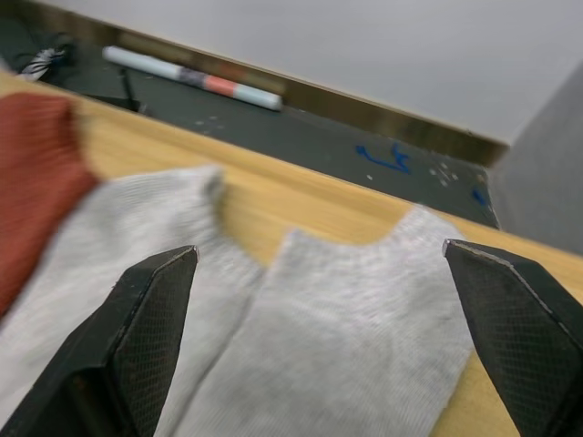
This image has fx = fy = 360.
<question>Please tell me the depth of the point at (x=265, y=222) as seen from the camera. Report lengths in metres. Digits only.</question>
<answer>0.187</answer>
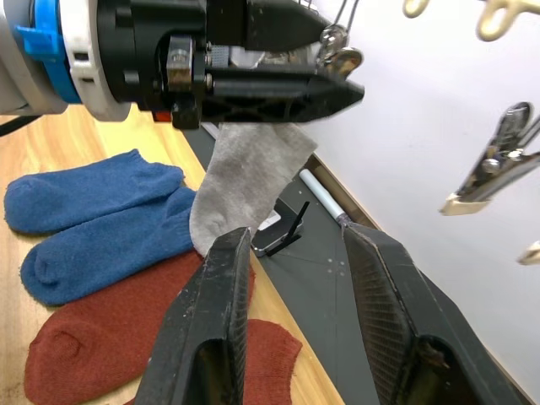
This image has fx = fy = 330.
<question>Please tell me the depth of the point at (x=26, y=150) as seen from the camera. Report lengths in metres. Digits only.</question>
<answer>0.370</answer>
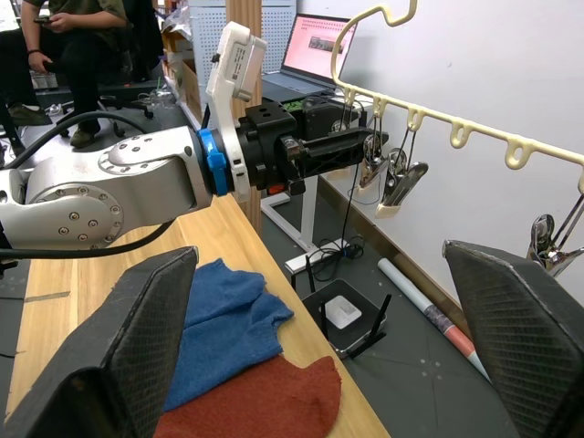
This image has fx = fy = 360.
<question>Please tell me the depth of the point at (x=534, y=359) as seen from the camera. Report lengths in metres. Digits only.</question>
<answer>0.067</answer>
